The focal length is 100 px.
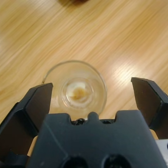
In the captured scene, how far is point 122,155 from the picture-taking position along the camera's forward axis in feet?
0.12

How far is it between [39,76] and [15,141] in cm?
14.4

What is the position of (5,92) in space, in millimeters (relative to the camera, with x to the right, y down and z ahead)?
(-141, 16, 197)

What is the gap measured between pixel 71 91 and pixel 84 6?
16.5cm

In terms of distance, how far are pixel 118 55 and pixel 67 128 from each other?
18.3 cm

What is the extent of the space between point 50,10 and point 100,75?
0.16m

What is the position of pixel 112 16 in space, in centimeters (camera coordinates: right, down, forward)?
(5.6, -13.1, 20.6)

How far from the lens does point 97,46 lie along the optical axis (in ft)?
0.66

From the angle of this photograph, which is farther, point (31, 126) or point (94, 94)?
point (94, 94)

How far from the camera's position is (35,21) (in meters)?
0.21

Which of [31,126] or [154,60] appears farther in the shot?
[154,60]

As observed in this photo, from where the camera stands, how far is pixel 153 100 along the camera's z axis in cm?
7.7

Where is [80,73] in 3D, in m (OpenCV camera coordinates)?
(-0.006, -0.019, 0.197)

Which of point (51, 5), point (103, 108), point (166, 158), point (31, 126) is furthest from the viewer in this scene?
point (51, 5)

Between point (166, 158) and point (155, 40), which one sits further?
point (155, 40)

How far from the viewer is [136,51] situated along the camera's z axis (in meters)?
0.20

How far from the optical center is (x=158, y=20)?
204 mm

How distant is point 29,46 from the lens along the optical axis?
20.4cm

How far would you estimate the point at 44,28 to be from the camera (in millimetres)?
207

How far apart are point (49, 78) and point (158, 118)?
177 mm

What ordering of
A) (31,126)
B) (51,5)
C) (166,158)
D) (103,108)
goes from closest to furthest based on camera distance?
(166,158), (31,126), (103,108), (51,5)

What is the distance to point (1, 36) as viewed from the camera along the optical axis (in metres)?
0.21

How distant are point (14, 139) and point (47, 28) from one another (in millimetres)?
197
